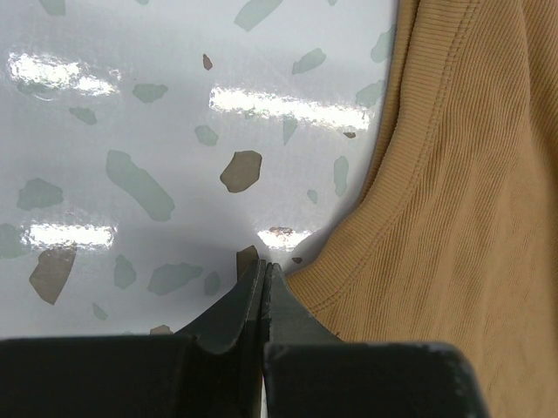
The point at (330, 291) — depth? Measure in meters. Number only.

0.155

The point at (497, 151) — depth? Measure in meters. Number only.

0.158

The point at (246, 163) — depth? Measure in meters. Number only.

0.136

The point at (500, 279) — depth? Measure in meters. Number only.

0.193

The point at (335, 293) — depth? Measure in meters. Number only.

0.155

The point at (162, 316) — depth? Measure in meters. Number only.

0.145

